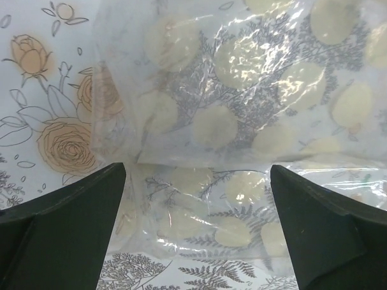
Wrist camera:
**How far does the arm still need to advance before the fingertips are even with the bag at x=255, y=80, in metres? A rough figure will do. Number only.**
0.04

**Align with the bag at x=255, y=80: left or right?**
right

